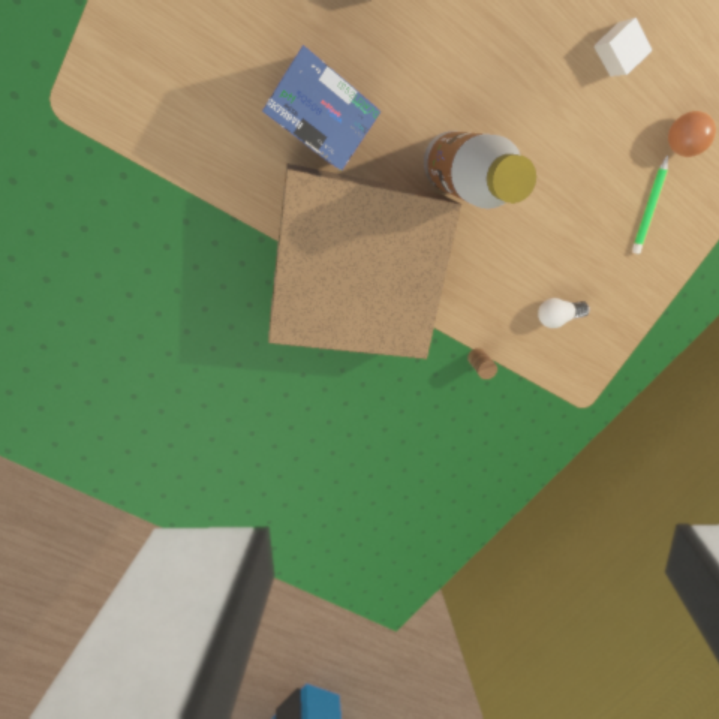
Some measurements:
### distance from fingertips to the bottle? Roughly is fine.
32 centimeters

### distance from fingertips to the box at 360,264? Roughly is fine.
37 centimeters

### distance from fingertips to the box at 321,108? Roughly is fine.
36 centimeters

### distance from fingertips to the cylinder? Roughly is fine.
45 centimeters

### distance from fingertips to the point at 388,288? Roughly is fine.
38 centimeters

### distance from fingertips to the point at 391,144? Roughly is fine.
43 centimeters

